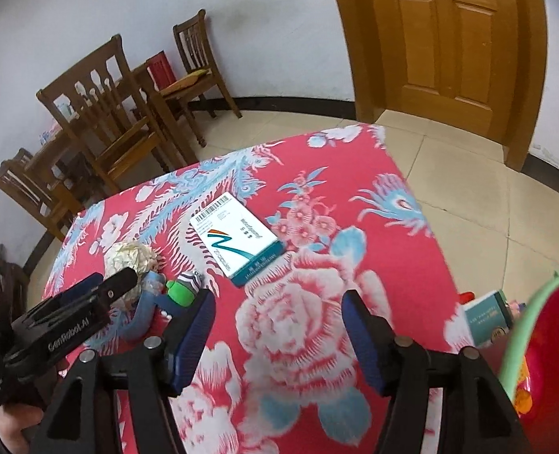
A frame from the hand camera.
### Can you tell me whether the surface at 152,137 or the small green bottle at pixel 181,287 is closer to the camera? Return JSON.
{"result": "small green bottle at pixel 181,287"}

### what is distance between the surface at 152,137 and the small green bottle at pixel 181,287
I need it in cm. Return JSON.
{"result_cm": 107.5}

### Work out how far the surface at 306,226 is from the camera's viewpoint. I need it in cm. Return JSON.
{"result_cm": 21.1}

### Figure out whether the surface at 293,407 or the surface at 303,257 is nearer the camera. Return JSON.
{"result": "surface at 293,407"}

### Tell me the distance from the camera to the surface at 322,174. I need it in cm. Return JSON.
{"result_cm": 24.9}

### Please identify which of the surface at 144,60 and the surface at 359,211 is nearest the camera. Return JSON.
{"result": "surface at 359,211"}

